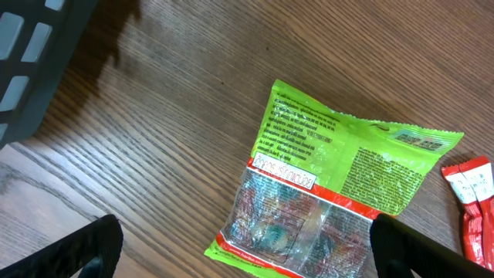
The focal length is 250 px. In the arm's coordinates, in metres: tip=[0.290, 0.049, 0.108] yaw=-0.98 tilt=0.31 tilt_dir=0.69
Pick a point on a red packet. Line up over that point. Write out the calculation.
Red packet: at (475, 169)
Going straight down, the gripper lands at: (251, 163)
Gap right in the image ≈ 0.184 m
Gap up in the image ≈ -0.004 m
Image right, in the arm's axes = (cos(yaw), sin(yaw)) = (cos(-0.98), sin(-0.98)) = (0.557, -0.830)
Image up, in the arm's axes = (-sin(yaw), cos(yaw)) = (0.830, 0.557)
Move = gap right × image right + gap up × image up = 0.184 × (0.557, -0.830) + (-0.004) × (0.830, 0.557) = (0.099, -0.155) m
Target = tip + move = (0.290, 0.049) + (0.099, -0.155) = (0.389, -0.106) m
Distance to move = √(0.099² + (-0.155)²) = 0.184 m
Lined up before the move (within 0.02 m)? 0.184 ≥ 0.02, so no
